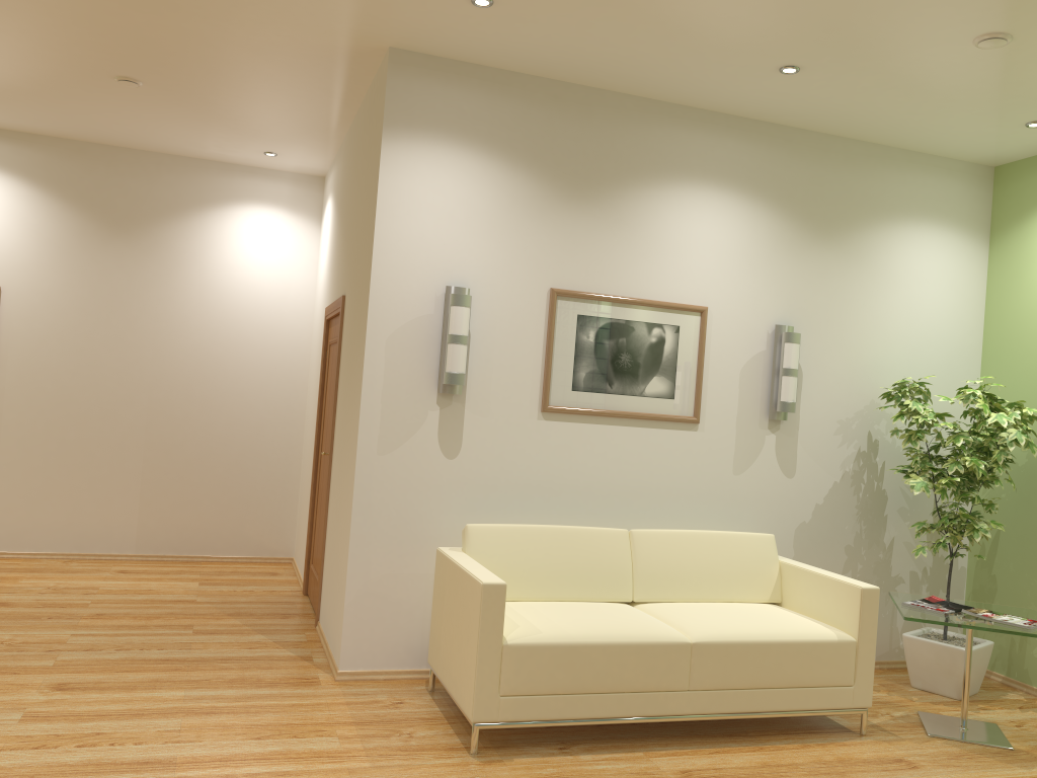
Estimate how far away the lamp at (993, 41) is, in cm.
413.3
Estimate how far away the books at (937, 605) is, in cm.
473.8
